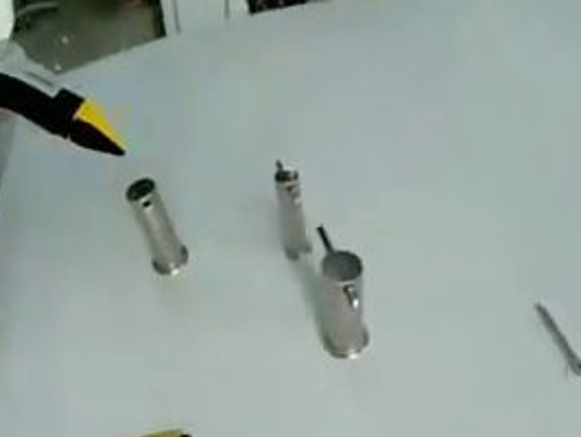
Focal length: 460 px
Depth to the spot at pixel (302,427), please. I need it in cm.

21.6 centimeters

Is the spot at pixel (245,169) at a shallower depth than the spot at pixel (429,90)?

yes

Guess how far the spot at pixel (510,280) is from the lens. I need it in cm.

26.3 centimeters

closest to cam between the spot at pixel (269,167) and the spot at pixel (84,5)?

the spot at pixel (269,167)

